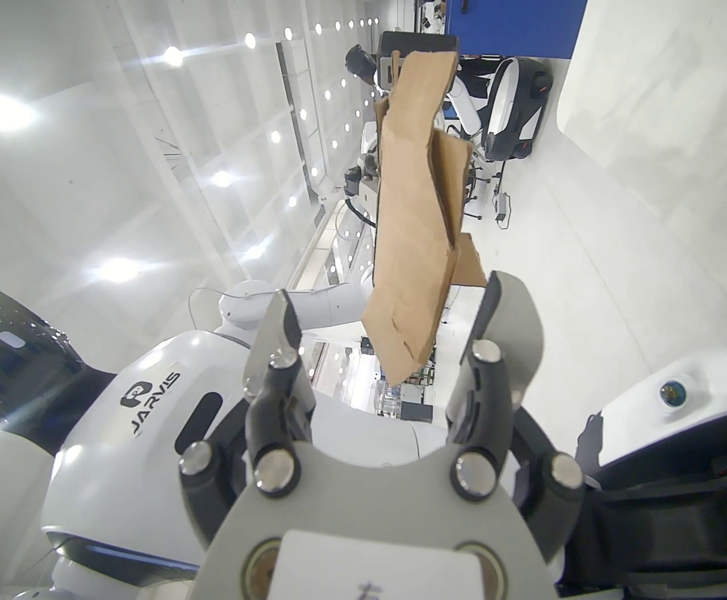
Looking through the camera, the point at column 168, row 78 is about 3.39m away.
Going straight from the point at column 101, row 16 to the point at column 146, row 390 covers 4.74m.
The depth of the point at column 548, row 390 is 1.57m.
From the viewpoint of this photo, the point at column 249, row 188 is 4.93m away.
The point at column 101, row 16 has a depth from the camera of 2.54m.
The distance between the lens and the point at column 146, row 390 is 0.29m.
Of the point at column 232, row 213 and the point at column 383, row 449, the lower depth value goes to the point at column 383, row 449.
